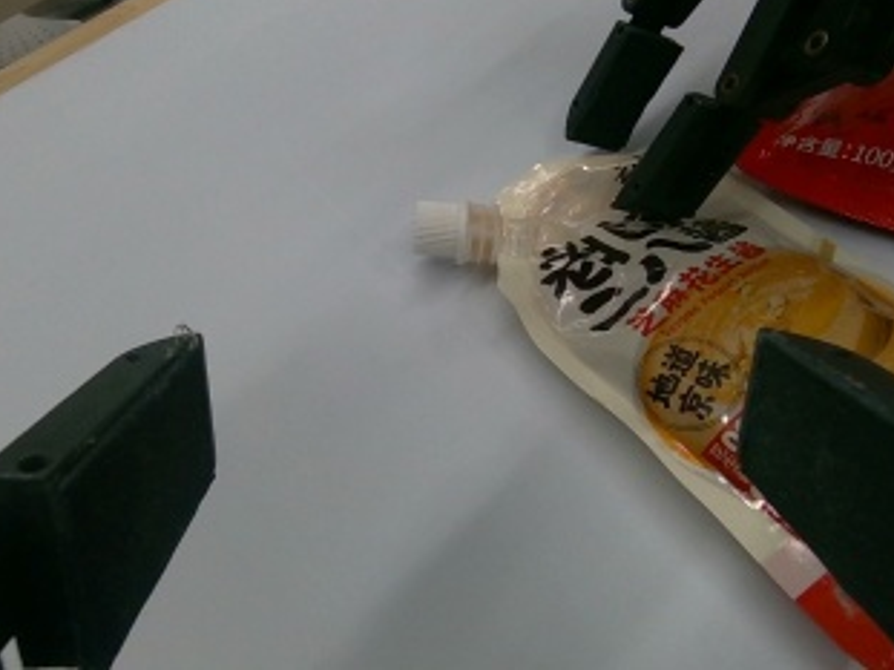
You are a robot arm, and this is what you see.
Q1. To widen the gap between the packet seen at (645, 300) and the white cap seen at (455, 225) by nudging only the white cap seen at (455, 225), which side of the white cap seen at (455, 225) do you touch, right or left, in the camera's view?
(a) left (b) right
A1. b

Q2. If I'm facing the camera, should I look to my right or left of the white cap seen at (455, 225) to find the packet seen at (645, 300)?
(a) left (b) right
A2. a

